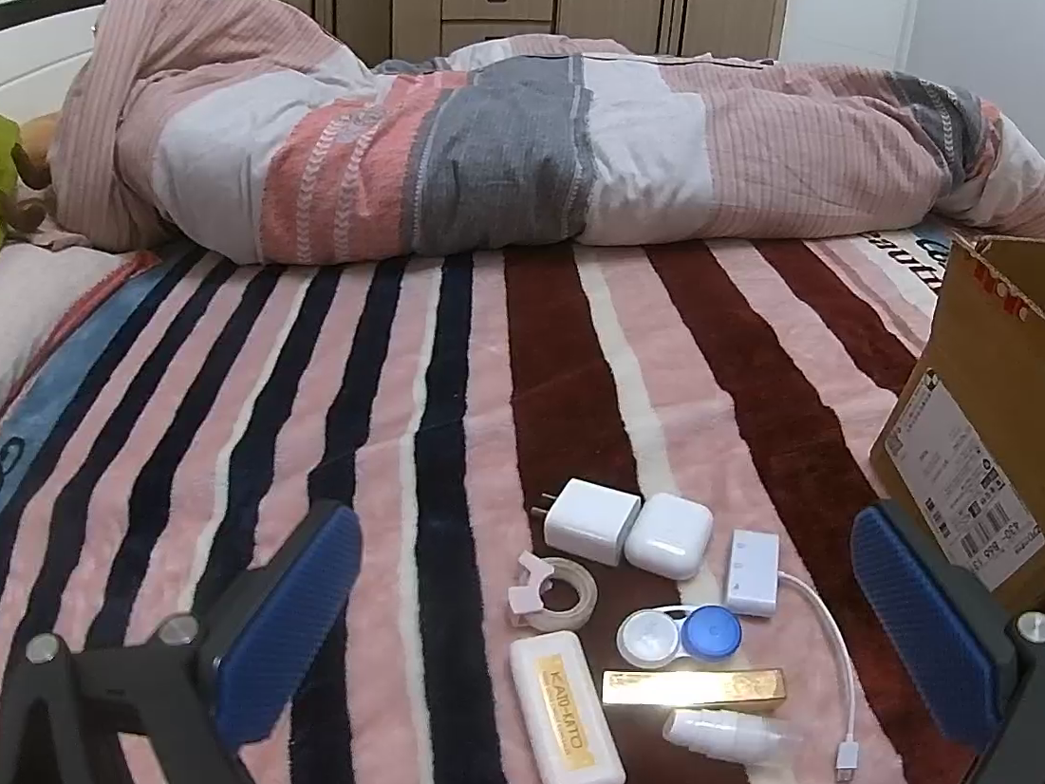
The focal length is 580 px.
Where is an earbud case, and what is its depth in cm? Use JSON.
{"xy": [668, 547], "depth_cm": 30.1}
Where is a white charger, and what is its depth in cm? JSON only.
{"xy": [592, 518], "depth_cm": 30.8}
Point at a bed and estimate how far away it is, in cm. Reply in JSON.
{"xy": [383, 414], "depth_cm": 38.4}
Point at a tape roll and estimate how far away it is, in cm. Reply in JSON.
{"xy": [551, 585], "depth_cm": 28.9}
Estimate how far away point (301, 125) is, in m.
0.52
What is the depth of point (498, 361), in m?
0.45
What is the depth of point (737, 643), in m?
0.26
